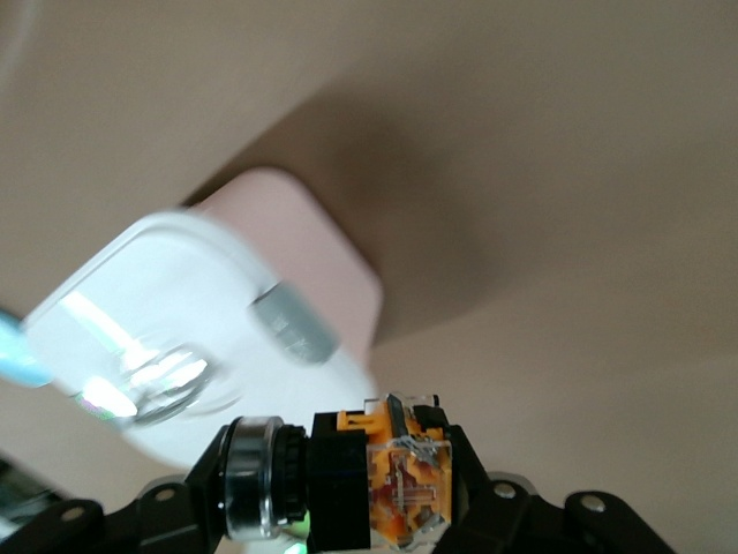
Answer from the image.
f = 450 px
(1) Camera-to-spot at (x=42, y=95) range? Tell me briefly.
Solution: 44.2 cm from the camera.
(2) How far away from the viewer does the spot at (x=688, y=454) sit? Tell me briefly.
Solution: Looks like 50.2 cm.
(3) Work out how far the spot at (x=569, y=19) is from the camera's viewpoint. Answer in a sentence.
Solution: Its depth is about 29.3 cm.
